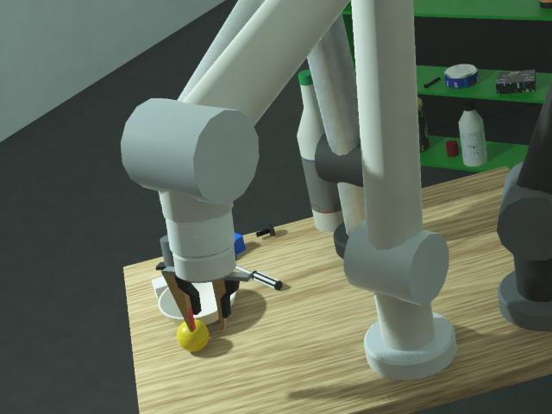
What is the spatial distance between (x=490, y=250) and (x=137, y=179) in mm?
820

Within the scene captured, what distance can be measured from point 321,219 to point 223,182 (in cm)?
83.3

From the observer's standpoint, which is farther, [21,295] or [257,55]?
[21,295]

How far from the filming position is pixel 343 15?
280.7cm

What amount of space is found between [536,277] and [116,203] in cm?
262.7

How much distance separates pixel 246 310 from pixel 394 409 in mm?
365

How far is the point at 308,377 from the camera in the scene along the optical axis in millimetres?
1617

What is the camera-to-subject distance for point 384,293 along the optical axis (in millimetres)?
1529

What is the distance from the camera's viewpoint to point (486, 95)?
267.7cm

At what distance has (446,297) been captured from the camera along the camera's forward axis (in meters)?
1.73

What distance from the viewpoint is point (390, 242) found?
4.884 feet

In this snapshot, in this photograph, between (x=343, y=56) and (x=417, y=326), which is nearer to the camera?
(x=417, y=326)

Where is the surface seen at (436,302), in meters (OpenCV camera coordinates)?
(0.257, 0.152, 1.721)

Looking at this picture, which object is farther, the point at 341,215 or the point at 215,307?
the point at 341,215

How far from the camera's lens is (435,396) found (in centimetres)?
154.0

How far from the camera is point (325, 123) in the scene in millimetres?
1770

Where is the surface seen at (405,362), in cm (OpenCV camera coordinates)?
(18.7, 22.4, 154.8)

